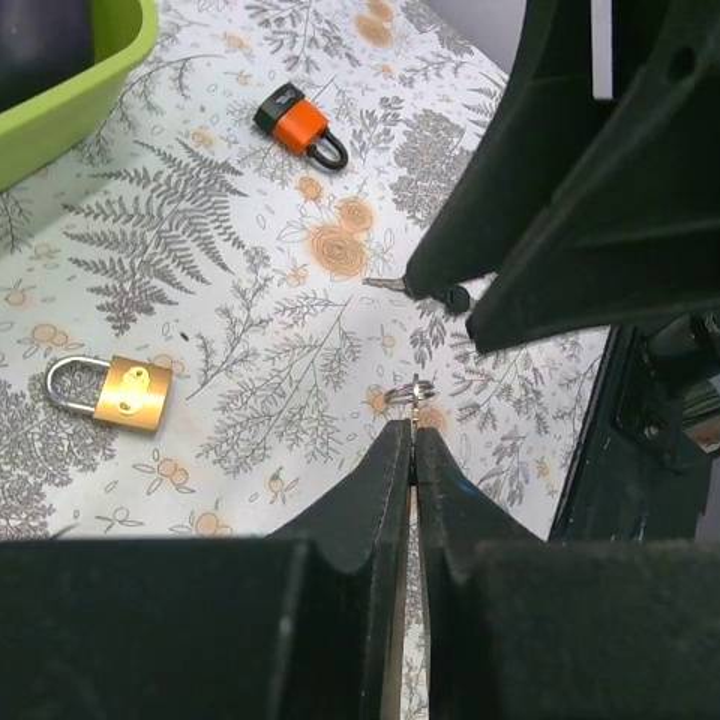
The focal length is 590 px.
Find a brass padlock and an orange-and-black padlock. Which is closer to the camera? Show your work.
Brass padlock: pixel (135, 389), depth ≈ 30.5 cm
Orange-and-black padlock: pixel (285, 116), depth ≈ 43.2 cm
Comparison: 30.5 < 43.2
Closer to the camera: brass padlock
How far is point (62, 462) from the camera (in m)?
0.285
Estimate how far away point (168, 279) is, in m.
0.353
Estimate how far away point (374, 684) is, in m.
0.063
